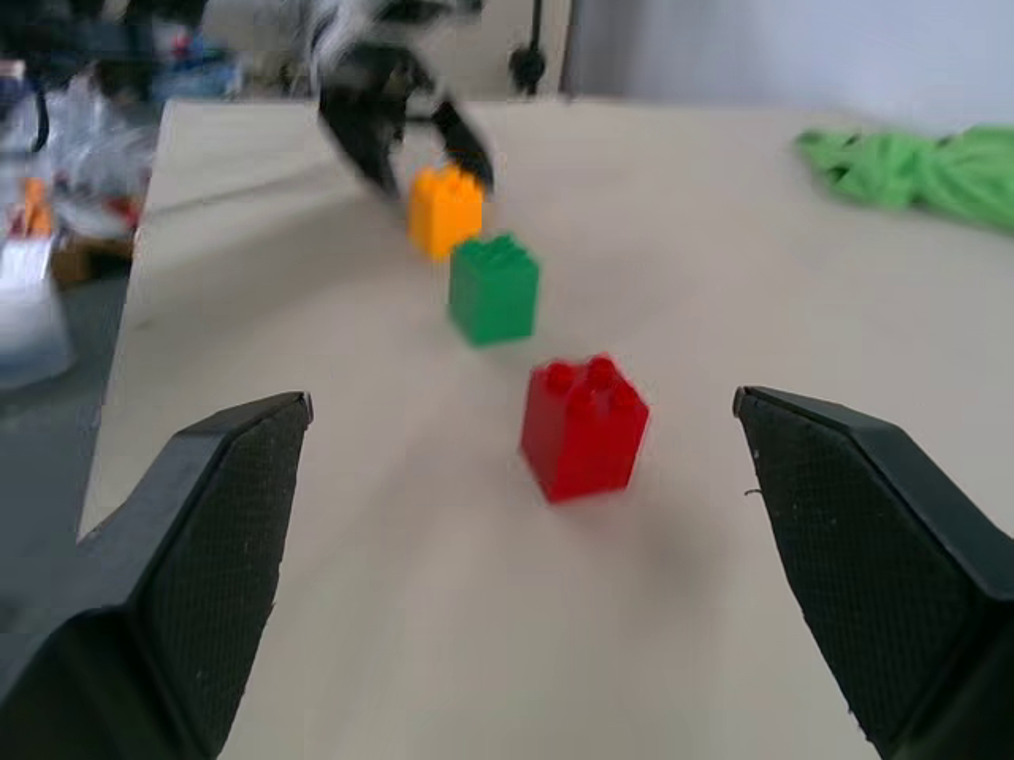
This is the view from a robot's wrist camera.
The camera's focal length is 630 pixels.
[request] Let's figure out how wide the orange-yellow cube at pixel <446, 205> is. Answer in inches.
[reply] 1.7
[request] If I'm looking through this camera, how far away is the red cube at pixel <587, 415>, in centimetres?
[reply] 20.1
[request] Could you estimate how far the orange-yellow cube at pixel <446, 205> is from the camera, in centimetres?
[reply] 34.7
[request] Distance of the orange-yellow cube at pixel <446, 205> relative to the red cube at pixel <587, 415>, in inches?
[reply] 7.5
